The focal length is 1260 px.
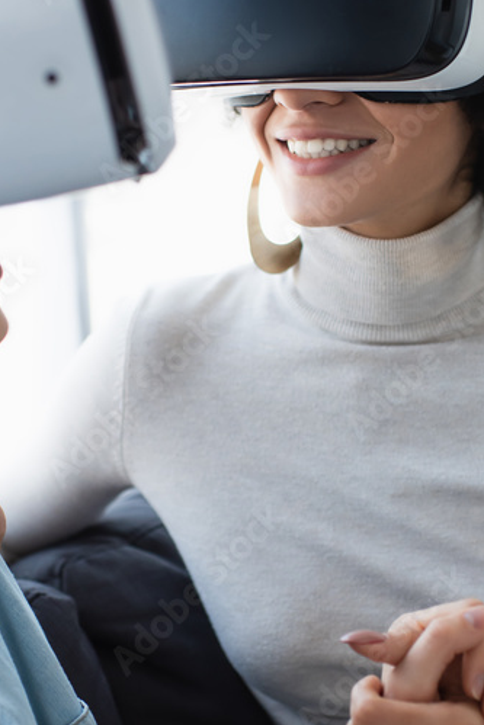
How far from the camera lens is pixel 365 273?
1162 mm

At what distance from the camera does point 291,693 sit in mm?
1163

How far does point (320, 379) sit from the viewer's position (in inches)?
46.2

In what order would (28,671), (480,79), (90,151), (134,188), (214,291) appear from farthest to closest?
(134,188) → (214,291) → (480,79) → (28,671) → (90,151)

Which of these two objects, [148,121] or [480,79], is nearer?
[148,121]

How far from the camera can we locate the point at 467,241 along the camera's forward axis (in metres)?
1.18

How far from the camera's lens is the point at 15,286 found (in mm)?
2518

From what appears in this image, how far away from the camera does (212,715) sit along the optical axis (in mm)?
1169

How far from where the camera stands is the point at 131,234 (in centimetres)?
271

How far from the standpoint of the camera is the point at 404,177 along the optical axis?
1.11 metres

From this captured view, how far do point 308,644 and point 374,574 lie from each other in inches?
3.4

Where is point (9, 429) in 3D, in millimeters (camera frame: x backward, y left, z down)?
(-2485, 456, 132)

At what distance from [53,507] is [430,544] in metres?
0.38

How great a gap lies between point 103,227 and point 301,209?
166 cm

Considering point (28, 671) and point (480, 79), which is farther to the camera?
point (480, 79)

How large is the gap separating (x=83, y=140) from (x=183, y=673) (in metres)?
0.75

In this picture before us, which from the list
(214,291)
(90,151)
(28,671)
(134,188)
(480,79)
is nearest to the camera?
(90,151)

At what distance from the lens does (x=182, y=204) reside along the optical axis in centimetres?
271

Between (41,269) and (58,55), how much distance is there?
6.93 feet

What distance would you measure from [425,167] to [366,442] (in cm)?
25

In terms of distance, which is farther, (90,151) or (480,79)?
(480,79)

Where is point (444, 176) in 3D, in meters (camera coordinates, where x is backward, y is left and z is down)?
(-1.16, -0.18, -0.17)

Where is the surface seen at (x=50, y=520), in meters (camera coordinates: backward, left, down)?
(-1.27, 0.19, 0.16)
